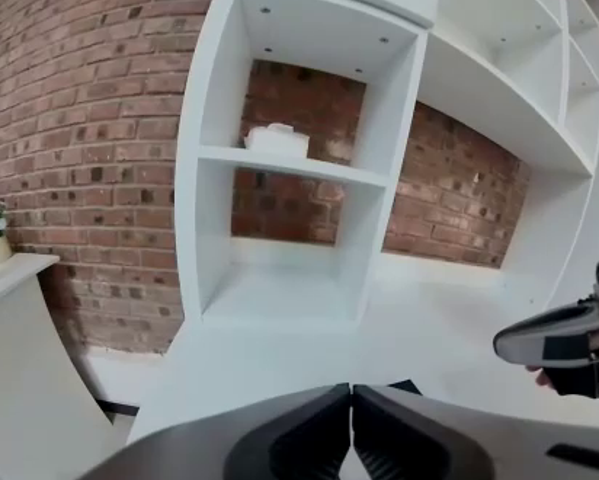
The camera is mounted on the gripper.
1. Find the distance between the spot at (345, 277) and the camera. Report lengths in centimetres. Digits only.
44.1
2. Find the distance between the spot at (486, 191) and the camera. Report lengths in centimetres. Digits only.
65.0
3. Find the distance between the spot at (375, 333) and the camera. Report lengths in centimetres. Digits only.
35.0
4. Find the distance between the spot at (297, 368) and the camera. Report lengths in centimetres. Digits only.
26.5
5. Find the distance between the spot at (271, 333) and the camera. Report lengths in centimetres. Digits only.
33.2
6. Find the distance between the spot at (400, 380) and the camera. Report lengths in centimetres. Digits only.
24.3
